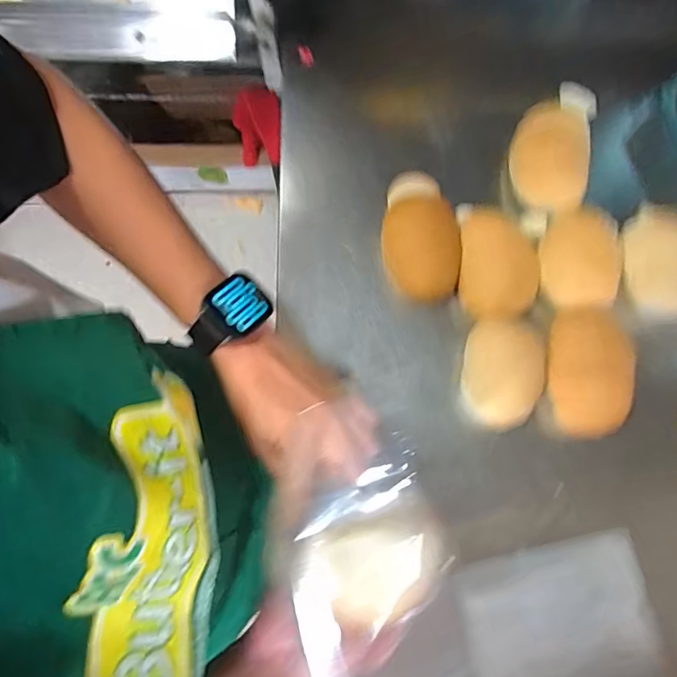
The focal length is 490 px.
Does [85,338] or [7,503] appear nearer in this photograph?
[7,503]

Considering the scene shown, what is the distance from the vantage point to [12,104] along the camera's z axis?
27.9 centimetres

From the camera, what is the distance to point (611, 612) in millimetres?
493

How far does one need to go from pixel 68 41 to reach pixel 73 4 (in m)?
0.045

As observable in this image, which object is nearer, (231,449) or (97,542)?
(97,542)

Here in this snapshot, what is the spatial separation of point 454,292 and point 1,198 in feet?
1.448

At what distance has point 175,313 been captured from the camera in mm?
356

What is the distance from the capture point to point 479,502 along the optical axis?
0.562m

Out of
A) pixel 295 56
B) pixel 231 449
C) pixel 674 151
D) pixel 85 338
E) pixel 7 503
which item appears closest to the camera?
pixel 7 503

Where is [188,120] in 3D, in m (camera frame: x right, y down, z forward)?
(-0.341, -0.497, 1.127)

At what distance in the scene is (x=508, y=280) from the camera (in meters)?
0.563

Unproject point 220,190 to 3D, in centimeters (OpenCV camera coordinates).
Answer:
(-31.8, -39.8, 132.9)

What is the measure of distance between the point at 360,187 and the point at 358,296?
0.309m

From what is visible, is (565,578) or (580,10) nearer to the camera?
(565,578)

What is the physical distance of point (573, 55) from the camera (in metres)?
0.763

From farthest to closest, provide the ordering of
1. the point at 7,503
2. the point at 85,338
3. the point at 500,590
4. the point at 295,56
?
the point at 295,56 → the point at 500,590 → the point at 85,338 → the point at 7,503

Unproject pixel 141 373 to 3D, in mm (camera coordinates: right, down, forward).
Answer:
(-104, 18, 261)

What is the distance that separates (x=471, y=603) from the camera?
516 mm

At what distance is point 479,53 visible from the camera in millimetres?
794

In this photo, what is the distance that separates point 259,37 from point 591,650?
832mm

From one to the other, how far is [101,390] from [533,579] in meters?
0.481

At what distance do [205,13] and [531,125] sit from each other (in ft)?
1.463

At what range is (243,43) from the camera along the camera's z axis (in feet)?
2.352
